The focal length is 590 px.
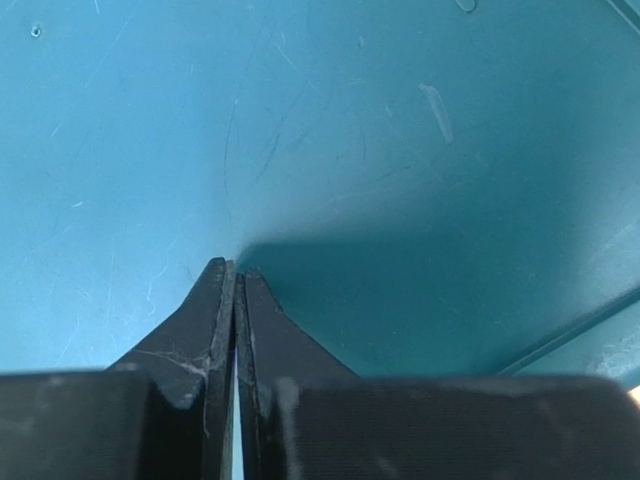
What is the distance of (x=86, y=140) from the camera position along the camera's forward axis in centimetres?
17.3

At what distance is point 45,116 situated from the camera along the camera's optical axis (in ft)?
0.574

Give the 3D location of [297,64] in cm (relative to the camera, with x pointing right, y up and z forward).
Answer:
(-0.6, 4.7, 15.6)

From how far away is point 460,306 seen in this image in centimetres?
15.1

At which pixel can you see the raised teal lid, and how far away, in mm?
[220, 90], 161 mm

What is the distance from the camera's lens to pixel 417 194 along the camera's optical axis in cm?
15.1

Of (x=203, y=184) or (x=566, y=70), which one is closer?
(x=566, y=70)

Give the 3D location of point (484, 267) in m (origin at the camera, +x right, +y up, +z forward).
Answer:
(0.039, -0.007, 0.149)

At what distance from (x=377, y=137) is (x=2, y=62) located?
0.123 meters

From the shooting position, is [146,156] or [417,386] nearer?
[417,386]

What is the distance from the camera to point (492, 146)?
14.6 centimetres

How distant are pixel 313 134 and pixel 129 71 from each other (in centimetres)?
5.9

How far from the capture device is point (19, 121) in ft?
0.582

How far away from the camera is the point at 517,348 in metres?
0.148

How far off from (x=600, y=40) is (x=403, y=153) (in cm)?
4.9

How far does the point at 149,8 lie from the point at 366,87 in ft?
0.223

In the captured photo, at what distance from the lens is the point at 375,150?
0.502 feet

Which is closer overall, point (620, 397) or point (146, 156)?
point (620, 397)
